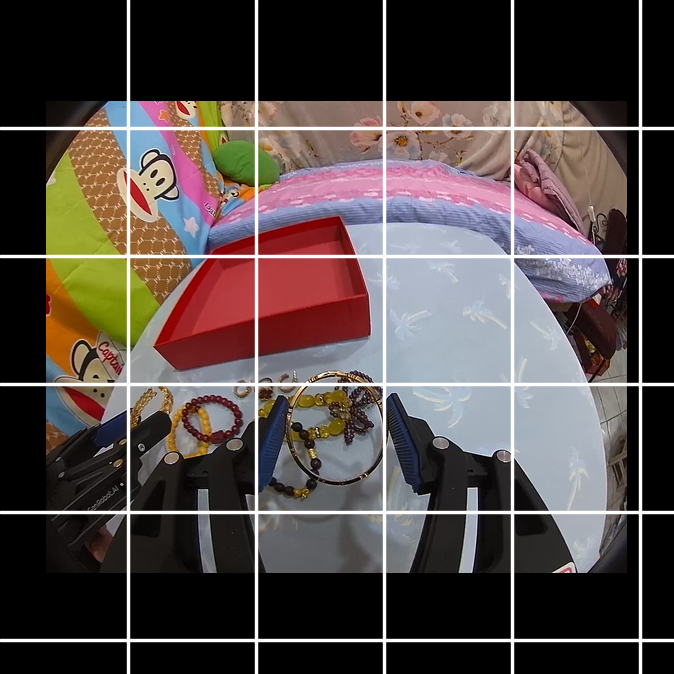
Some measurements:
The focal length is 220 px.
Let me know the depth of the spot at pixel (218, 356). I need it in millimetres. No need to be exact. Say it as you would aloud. two hundred fifteen millimetres
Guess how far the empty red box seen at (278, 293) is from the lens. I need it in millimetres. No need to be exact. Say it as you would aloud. two hundred eighty-nine millimetres
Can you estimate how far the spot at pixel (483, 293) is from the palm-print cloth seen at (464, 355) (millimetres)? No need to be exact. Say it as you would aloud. one hundred eleven millimetres
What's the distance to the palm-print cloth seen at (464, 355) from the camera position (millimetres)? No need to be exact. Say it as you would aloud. one hundred eighty-eight millimetres
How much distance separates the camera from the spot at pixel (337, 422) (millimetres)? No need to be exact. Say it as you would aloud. one hundred sixty-one millimetres
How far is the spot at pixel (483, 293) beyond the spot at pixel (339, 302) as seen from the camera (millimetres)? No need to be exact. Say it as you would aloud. fifty-seven millimetres
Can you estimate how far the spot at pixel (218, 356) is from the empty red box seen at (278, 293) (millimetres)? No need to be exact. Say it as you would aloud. one hundred nineteen millimetres
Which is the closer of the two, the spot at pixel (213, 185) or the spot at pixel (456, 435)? the spot at pixel (456, 435)
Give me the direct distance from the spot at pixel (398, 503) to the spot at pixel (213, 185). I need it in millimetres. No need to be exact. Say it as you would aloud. eight hundred ninety-two millimetres
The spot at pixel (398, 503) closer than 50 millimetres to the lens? no
